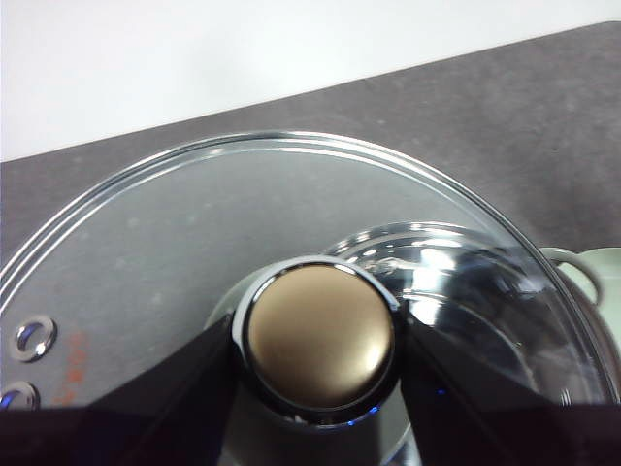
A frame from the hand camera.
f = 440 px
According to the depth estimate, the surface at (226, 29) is 0.650 m from the camera.
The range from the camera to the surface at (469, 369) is 0.092 m.
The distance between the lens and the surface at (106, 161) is 0.696 m.
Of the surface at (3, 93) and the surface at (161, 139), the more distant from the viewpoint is the surface at (161, 139).
